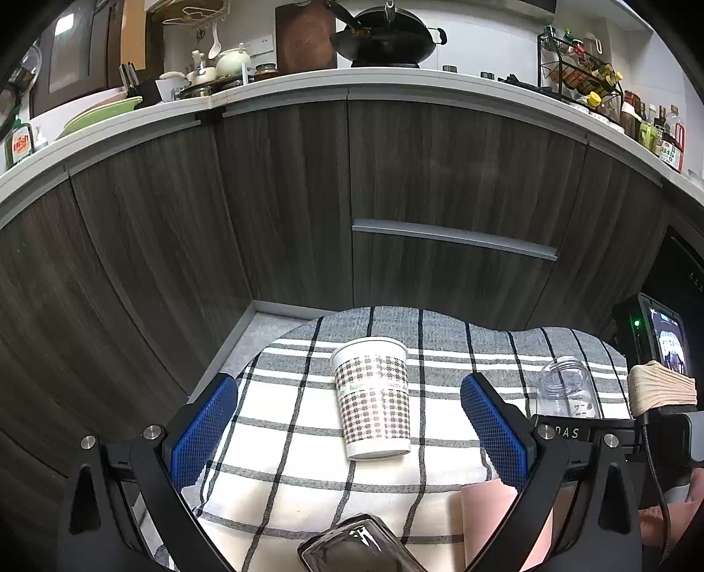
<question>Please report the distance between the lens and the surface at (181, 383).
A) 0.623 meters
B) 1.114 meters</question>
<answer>A</answer>
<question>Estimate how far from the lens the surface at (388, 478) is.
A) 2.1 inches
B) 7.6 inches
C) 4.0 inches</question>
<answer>B</answer>
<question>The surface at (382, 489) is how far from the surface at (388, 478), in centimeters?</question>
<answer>1.2 centimeters</answer>
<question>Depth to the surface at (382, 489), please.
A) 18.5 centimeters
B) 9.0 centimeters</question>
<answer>A</answer>
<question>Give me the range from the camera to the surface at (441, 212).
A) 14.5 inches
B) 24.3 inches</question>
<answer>B</answer>
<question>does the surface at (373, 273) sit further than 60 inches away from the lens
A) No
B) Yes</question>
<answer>A</answer>
